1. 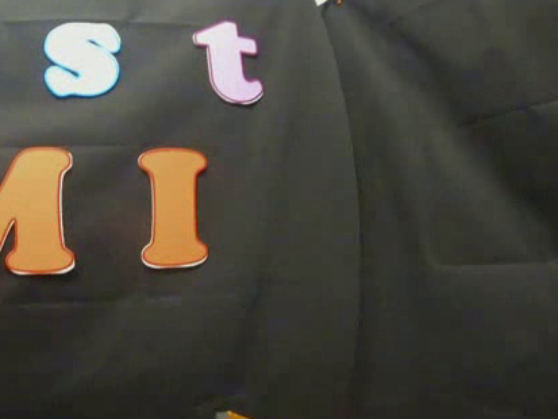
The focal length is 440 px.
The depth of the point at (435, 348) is 41.2 inches.
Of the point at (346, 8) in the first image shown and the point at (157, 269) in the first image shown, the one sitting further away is the point at (346, 8) in the first image shown.
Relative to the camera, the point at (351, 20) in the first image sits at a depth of 51.7 inches.
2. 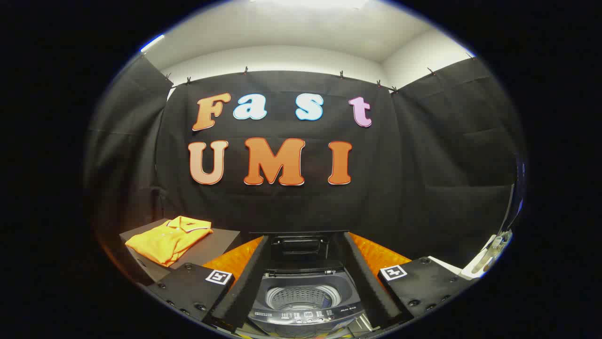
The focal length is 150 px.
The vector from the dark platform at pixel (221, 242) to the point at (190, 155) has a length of 31.0 inches.
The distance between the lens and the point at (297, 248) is 20.7 inches.
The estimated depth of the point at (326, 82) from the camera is 39.9 inches.
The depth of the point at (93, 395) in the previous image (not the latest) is 34.7 inches.
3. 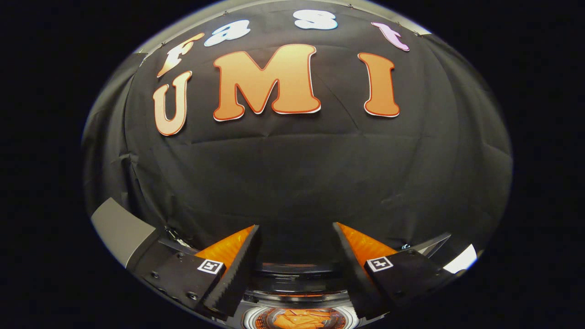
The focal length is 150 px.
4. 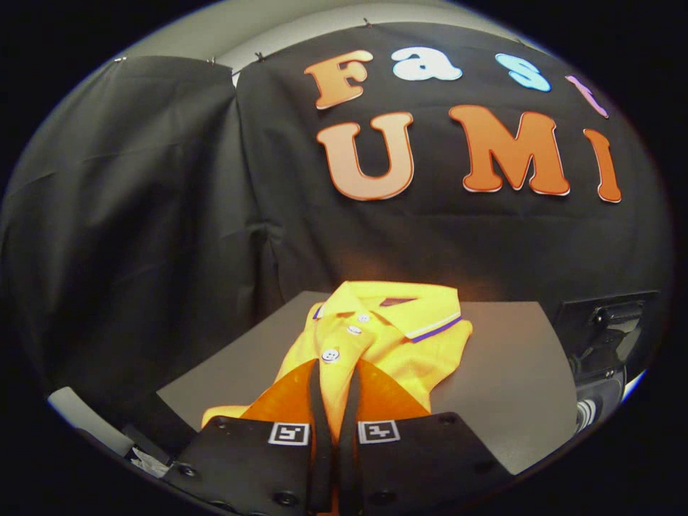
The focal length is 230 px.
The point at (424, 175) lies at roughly 24.4 inches from the camera.
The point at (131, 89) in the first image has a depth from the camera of 40.1 inches.
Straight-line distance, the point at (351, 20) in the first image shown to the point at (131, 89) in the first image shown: 31.3 inches.
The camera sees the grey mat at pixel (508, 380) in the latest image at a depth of 5.9 inches.
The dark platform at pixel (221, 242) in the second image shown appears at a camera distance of 15.9 inches.
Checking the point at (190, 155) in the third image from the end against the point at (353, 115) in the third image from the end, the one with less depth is the point at (190, 155) in the third image from the end.
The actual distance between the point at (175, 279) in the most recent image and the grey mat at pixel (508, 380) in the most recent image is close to 28.1 inches.
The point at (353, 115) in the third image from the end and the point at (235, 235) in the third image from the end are 44.3 inches apart.
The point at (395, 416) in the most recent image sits 2.7 inches from the camera.
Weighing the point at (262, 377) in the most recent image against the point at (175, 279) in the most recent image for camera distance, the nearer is the point at (262, 377) in the most recent image.
